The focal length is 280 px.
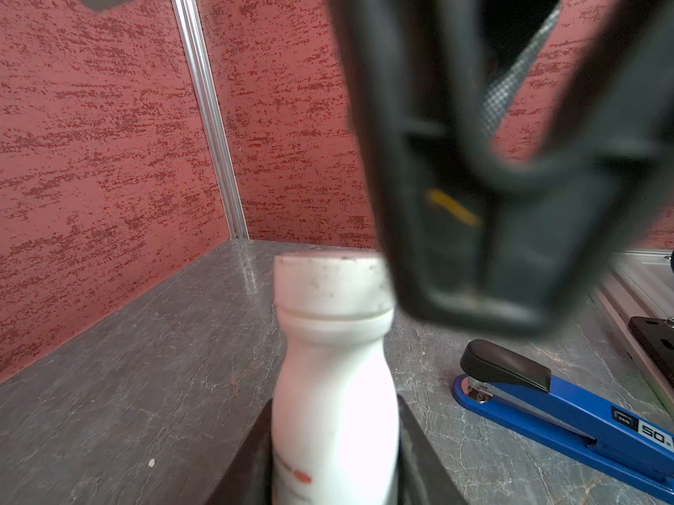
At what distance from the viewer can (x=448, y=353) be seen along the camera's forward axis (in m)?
0.335

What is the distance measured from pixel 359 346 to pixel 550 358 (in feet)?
1.153

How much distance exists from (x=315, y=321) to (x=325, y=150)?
1.967 ft

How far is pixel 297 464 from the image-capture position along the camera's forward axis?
0.064 meters

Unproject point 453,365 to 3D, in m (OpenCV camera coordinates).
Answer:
(0.129, 0.118, 0.318)

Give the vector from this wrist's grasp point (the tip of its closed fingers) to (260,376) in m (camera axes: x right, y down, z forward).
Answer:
(-0.087, 0.084, 0.236)

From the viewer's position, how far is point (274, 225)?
747mm

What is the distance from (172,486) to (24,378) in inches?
11.47

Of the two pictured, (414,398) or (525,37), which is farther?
(414,398)

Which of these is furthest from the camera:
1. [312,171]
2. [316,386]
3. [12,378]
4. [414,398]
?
[312,171]

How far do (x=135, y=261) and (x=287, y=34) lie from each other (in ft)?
1.643

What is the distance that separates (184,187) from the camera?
0.624m

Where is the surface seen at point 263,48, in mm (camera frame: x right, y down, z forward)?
(-151, -391, 578)

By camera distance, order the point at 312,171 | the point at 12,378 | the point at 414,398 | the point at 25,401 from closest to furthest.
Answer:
the point at 414,398 < the point at 25,401 < the point at 12,378 < the point at 312,171

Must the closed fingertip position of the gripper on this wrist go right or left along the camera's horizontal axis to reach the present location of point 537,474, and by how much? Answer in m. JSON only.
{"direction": "right", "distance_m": 0.157}

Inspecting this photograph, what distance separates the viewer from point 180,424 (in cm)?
28.7

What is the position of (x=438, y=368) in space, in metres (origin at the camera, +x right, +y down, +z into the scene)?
(0.113, 0.121, 0.319)

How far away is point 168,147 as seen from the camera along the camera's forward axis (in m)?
0.582

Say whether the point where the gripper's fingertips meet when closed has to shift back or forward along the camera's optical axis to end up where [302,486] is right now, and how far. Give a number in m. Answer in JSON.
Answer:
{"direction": "back", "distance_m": 0.031}

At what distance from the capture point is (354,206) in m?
0.649

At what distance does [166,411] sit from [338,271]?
1.111ft

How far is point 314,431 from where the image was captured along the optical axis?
0.206 ft

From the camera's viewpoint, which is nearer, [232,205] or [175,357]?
[175,357]

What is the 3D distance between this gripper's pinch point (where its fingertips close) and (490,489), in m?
0.206

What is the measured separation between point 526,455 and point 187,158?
0.715 meters

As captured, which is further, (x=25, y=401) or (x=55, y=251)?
(x=55, y=251)

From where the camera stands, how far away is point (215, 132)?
673mm
